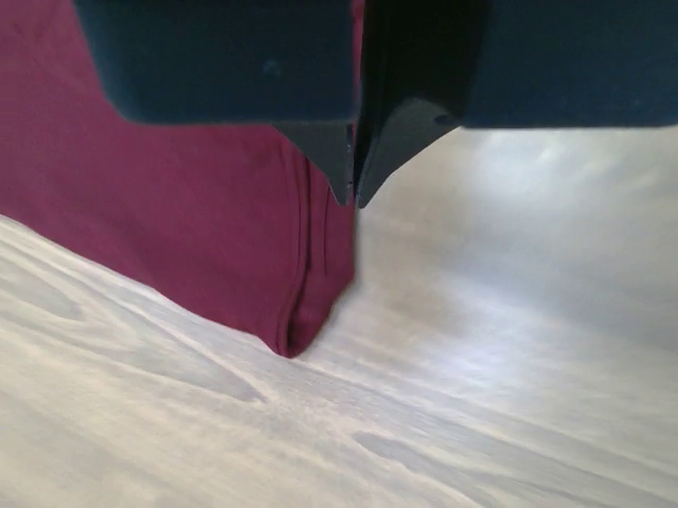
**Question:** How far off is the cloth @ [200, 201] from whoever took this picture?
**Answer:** about 23.3 centimetres

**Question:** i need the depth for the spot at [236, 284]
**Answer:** about 21.9 centimetres

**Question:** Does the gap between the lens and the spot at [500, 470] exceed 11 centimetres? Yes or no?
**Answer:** yes

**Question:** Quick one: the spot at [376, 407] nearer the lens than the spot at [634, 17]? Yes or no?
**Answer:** no

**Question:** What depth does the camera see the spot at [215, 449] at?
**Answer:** about 21.5 centimetres

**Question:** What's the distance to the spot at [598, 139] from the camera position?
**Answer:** about 20.1 centimetres

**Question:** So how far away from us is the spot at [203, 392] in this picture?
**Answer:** about 22.1 centimetres

